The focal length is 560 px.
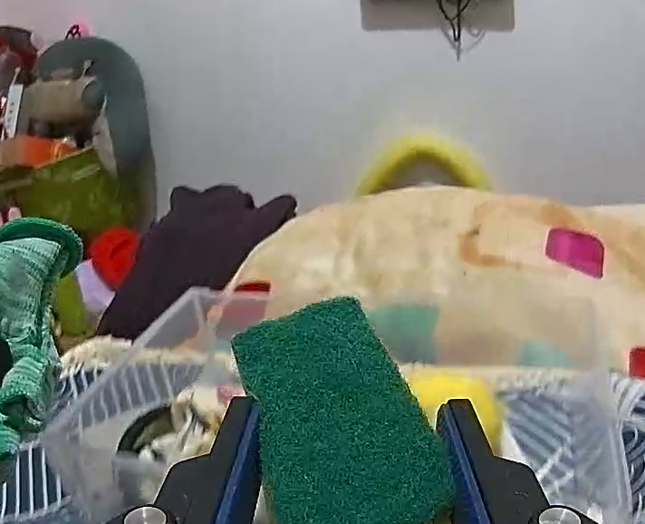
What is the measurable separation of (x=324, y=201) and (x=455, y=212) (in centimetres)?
95.9

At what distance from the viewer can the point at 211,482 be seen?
0.280ft

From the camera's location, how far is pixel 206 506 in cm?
8.0

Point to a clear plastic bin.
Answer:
[145,396]

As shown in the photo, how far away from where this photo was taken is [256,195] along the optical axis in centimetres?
180.8

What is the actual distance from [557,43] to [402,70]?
0.437 metres

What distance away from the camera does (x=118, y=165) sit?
1.688m

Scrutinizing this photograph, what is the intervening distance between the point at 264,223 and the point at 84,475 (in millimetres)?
709

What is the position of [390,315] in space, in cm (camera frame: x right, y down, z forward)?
(4.2, 3.3, 34.2)

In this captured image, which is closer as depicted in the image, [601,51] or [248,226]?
[248,226]

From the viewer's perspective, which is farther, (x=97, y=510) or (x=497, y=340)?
(x=497, y=340)

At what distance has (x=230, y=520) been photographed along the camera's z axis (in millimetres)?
79

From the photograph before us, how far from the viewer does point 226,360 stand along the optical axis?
15.27 inches

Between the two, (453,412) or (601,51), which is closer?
(453,412)

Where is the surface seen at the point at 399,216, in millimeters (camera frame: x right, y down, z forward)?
(113, -67, 813)

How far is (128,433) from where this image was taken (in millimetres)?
282

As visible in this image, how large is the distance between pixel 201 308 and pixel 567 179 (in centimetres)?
135.8

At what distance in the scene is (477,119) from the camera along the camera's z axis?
4.853 ft
